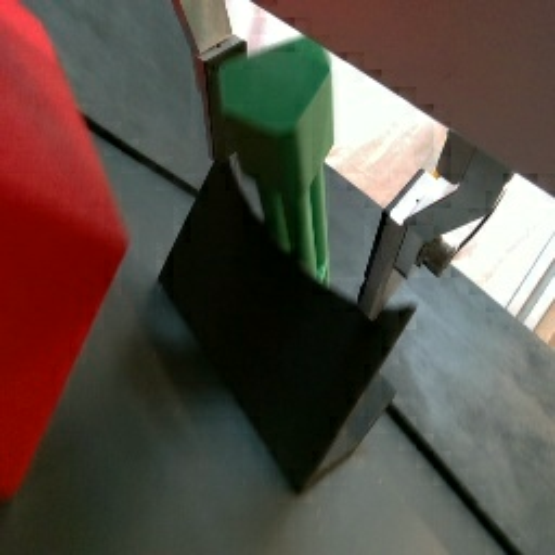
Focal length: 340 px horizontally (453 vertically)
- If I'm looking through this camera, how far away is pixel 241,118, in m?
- 0.109 m from the camera.
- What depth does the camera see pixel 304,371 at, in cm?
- It's 14.7 cm away.
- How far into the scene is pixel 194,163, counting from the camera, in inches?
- Somewhere near 18.0 in.
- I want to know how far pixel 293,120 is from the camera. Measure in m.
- Approximately 0.107 m.
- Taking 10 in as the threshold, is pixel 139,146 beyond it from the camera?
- yep
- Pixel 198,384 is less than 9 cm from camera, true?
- nope
